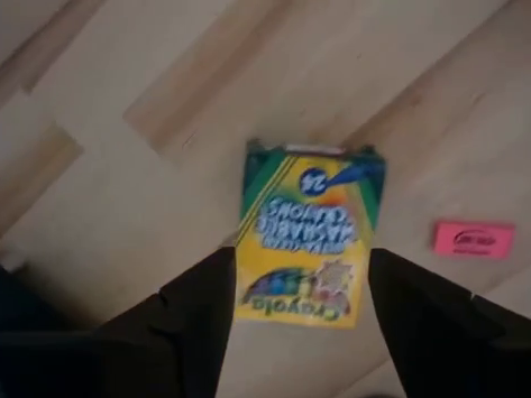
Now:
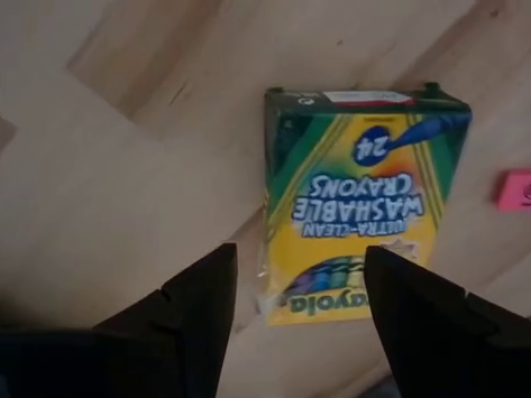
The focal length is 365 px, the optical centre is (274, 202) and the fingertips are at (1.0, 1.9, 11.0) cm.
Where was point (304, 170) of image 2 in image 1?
[264, 194]
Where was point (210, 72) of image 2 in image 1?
[211, 125]
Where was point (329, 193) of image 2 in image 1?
[282, 214]
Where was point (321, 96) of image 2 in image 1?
[282, 145]
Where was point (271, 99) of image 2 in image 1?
[248, 145]
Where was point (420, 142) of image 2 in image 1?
[350, 183]
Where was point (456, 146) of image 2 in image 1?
[378, 189]
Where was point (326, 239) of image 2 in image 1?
[280, 251]
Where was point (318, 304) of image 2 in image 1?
[274, 306]
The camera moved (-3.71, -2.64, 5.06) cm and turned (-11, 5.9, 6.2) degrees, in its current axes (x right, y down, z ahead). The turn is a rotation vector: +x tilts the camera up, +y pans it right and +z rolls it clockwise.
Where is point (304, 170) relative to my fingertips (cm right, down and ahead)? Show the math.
In image 1: (264, 194)
Lens distortion: small
Corrected for the turn = (264, 194) rotated by (11, -5.9, -6.2) degrees = (221, 126)
Disparity in x = 221 - 304 = -83 px
Pixels from centre = 221 - 274 = -53 px
Depth = (focal length * move right - pixels from centre * move ahead) / disparity = (365 * (-3.71) - (-53) * 5.06) / (-83) = (-1354.15 - (-268.18)) / (-83) = -1085.97 / (-83) = 13.1 cm
Right of the camera = (x - centre x) * depth / focal length = (304 - 274) * 13.1 / 365 = 1.1 cm
Down from the camera = (y - centre y) * depth / focal length = (170 - 202) * 13.1 / 365 = -1.1 cm
From the fingertips = (right, down, depth) - fingertips = (1.1, -1.1, 13.1) - (1.0, 1.9, 11.0) = (0.1, -3.0, 2.1) cm
Between the fingers? no
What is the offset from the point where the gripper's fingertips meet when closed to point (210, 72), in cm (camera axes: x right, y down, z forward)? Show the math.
In image 1: (211, 125)
Lens distortion: small
Corrected for the turn = (211, 125) rotated by (11, -5.9, -6.2) degrees = (153, 55)
Disparity in x = 153 - 210 = -57 px
Pixels from centre = 153 - 274 = -121 px
Depth = (focal length * move right - pixels from centre * move ahead) / disparity = (365 * (-3.71) - (-121) * 5.06) / (-57) = (-1354.15 - (-612.26)) / (-57) = -741.89 / (-57) = 13.0 cm
Right of the camera = (x - centre x) * depth / focal length = (210 - 274) * 13.0 / 365 = -2.3 cm
Down from the camera = (y - centre y) * depth / focal length = (72 - 202) * 13.0 / 365 = -4.6 cm
From the fingertips = (right, down, depth) - fingertips = (-2.3, -4.6, 13.0) - (1.0, 1.9, 11.0) = (-3.3, -6.5, 2.0) cm
Between the fingers? no
